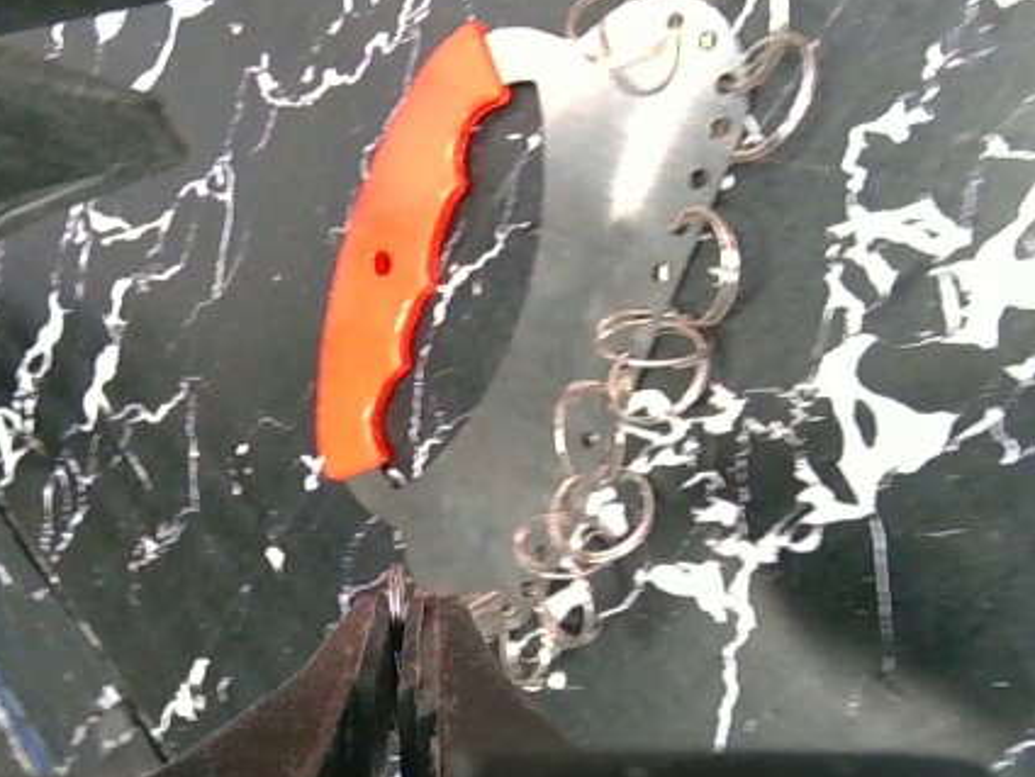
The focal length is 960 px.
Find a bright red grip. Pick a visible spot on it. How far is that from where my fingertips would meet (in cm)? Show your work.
Where the fingertips would meet: at (402, 611), depth ≈ 14.9 cm
Bright red grip: at (417, 179), depth ≈ 23.2 cm
Ahead = object depth − fingertip depth = 23.2 − 14.9 = 8.3 cm
Right of the fingertips ≈ -0.1 cm
Down from the fingertips ≈ -9.6 cm
Straight-line distance = √(ahead² + right² + down²) = √(8.3² + (-0.1)² + (-9.6)²) = 12.7 cm
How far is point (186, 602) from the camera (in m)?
0.32
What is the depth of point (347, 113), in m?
0.25
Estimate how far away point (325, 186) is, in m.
0.26
